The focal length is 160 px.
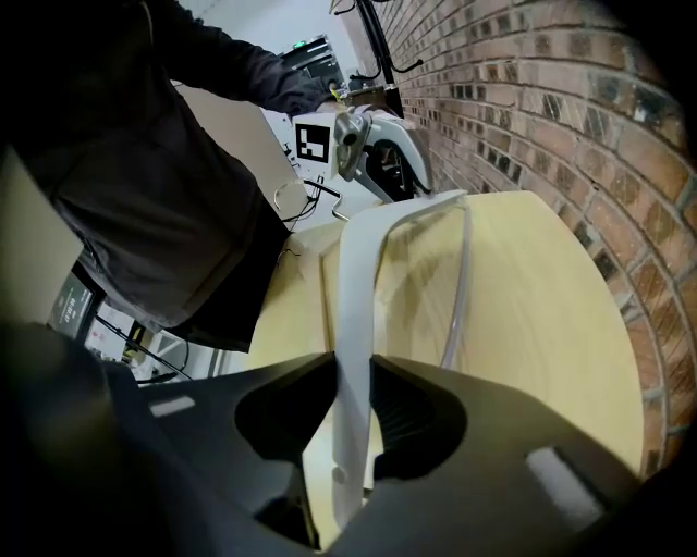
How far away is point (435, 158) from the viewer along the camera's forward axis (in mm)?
782

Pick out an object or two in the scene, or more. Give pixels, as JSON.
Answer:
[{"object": "hanger", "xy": [357, 294]}]

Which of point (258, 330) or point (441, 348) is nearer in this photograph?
point (441, 348)

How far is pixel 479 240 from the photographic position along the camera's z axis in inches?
8.55

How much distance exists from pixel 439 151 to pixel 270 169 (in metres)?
1.663

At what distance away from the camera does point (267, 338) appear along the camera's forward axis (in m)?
0.242

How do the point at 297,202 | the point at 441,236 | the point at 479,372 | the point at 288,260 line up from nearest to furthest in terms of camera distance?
1. the point at 479,372
2. the point at 441,236
3. the point at 288,260
4. the point at 297,202

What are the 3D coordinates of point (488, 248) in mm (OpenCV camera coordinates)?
(206, -39, 205)

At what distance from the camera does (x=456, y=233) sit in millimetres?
239

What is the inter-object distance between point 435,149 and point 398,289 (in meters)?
0.976

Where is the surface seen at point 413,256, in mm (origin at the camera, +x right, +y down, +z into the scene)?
(95, -28, 242)

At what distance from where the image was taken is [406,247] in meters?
0.256

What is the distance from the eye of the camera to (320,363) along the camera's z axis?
8.9 centimetres

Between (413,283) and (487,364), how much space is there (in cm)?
13.3

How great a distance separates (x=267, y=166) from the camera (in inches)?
58.10

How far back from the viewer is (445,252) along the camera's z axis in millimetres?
226

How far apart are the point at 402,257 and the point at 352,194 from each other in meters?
1.912

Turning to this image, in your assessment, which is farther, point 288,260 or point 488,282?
point 288,260
